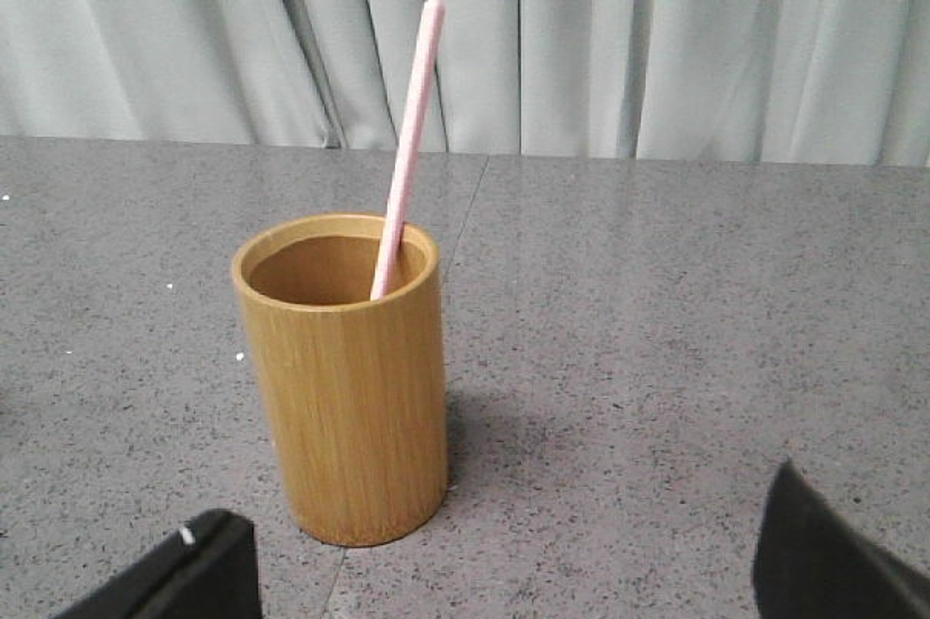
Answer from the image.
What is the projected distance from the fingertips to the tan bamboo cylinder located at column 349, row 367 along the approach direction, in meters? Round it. 0.17 m
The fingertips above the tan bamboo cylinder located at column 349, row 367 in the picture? no
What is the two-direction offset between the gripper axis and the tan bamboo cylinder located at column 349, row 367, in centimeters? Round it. 6 cm to the left; 4 cm down
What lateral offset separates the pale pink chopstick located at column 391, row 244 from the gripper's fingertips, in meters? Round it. 0.04 m to the left
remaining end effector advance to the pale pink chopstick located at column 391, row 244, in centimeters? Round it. 21 cm
